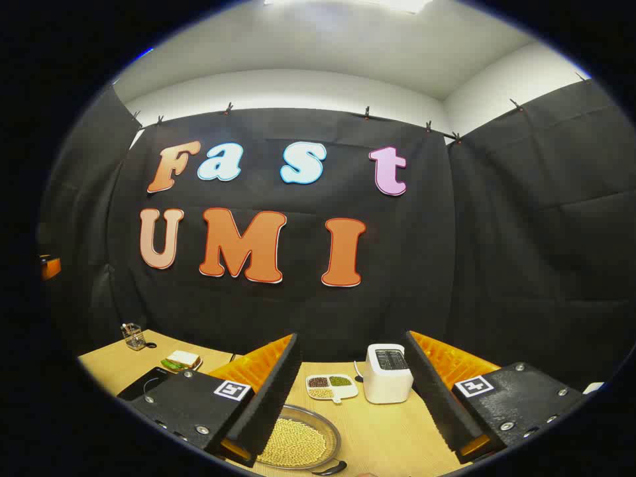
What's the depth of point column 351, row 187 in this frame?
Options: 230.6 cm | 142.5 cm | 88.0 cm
88.0 cm
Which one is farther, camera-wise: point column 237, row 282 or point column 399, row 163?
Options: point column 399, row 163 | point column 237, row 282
point column 399, row 163
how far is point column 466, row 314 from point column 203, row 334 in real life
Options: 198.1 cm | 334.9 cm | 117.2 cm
117.2 cm
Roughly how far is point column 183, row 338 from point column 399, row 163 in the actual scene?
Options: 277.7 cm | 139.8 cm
139.8 cm
